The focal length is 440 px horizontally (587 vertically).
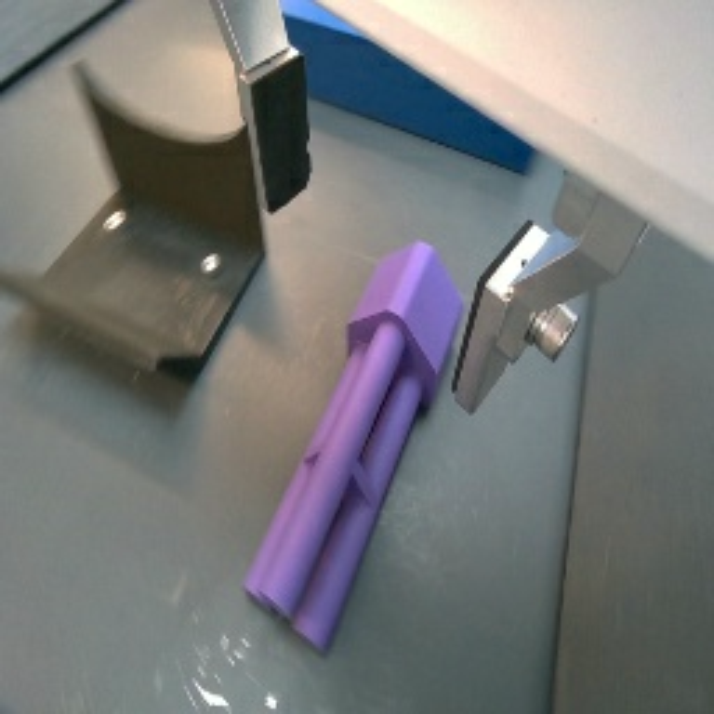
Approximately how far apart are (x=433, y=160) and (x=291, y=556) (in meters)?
0.268

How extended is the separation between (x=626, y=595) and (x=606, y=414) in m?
0.074

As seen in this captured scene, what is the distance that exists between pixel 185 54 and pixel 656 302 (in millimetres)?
421

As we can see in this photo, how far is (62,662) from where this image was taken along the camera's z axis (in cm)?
18.3

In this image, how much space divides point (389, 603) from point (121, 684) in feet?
0.381

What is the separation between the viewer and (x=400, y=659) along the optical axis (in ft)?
0.612

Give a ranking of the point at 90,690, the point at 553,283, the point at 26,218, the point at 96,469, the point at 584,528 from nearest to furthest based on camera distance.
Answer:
1. the point at 553,283
2. the point at 90,690
3. the point at 584,528
4. the point at 96,469
5. the point at 26,218

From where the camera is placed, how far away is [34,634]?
18.7cm

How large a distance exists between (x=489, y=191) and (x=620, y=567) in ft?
0.729

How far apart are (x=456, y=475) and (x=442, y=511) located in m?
0.017

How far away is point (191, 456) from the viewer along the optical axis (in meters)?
0.227

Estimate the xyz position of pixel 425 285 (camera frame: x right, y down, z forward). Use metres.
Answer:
(0.039, -0.027, 0.222)

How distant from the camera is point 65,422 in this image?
23.4 centimetres

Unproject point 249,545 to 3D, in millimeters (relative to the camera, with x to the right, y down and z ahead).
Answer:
(-47, 67, 207)

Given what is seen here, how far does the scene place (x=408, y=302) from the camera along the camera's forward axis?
0.213 m

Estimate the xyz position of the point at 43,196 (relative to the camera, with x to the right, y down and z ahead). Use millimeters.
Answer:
(-225, -89, 317)

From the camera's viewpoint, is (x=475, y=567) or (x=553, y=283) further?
(x=475, y=567)

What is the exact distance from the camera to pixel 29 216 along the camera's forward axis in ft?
1.008

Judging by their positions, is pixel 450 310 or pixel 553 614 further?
pixel 450 310

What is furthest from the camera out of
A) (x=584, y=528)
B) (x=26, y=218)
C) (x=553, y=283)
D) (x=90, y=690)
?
(x=26, y=218)

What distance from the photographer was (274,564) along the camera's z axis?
0.166m

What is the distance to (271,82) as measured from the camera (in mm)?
122

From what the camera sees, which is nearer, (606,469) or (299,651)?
(299,651)
